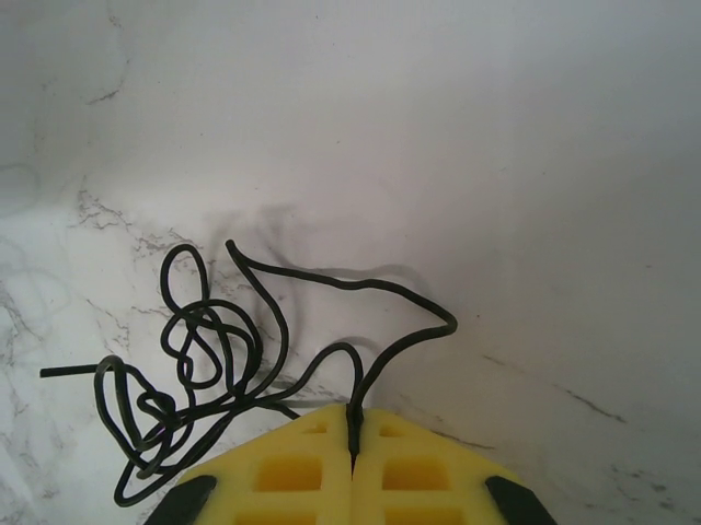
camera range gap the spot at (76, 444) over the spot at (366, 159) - 3.1 in
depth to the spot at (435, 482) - 2.8 in
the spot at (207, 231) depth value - 4.7 in
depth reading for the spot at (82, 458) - 6.7 in
